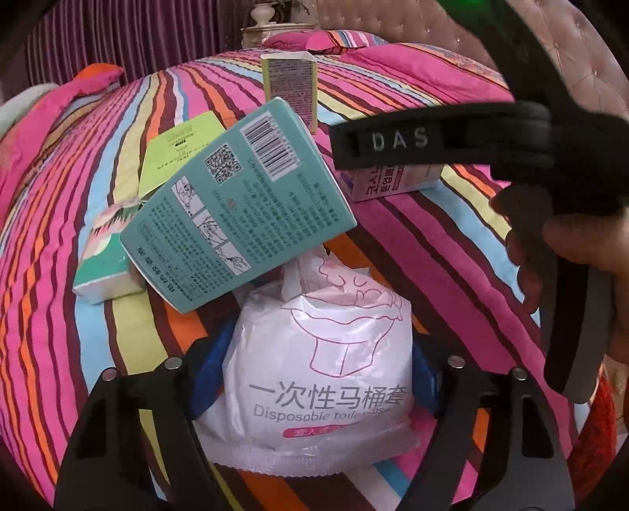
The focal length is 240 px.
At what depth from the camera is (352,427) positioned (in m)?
0.07

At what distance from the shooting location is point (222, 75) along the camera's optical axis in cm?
42.4

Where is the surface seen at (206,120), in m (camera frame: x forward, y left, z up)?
(0.139, 0.076, 0.096)

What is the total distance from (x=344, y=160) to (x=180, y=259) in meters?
0.07

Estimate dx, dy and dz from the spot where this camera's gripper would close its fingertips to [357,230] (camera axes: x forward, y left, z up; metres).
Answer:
(0.018, -0.027, 0.051)

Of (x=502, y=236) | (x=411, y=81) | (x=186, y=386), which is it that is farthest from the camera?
(x=411, y=81)

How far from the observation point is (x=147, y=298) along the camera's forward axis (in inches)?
4.47

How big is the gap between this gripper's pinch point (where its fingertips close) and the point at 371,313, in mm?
53

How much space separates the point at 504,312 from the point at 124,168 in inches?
14.13

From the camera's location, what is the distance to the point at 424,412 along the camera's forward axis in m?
0.09

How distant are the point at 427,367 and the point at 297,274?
0.196 ft

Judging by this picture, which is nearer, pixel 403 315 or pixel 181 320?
pixel 403 315

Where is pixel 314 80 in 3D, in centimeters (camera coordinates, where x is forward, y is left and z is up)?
(17.3, 0.0, 15.5)

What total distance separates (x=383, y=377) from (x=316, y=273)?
4.6cm

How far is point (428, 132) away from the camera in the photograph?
0.201 feet

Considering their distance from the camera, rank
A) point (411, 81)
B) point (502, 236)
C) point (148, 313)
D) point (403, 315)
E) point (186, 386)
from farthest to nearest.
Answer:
point (411, 81), point (502, 236), point (148, 313), point (403, 315), point (186, 386)

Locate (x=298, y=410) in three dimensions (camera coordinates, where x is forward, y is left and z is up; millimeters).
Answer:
(68, 5, -51)

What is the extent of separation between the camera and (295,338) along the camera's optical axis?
7.7 centimetres

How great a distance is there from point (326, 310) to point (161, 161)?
0.12m

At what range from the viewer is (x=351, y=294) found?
89 millimetres

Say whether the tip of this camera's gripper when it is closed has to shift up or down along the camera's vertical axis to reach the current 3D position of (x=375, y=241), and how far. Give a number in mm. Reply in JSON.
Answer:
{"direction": "up", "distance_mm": 43}

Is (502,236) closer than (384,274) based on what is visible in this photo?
No

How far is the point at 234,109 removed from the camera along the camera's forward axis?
10.26 inches

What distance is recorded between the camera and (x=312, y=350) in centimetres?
7.5

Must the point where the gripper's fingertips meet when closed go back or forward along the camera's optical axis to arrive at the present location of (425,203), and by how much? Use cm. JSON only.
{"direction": "forward", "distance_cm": 3.8}

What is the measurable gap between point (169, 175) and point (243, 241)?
6.3 centimetres

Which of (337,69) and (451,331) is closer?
(451,331)
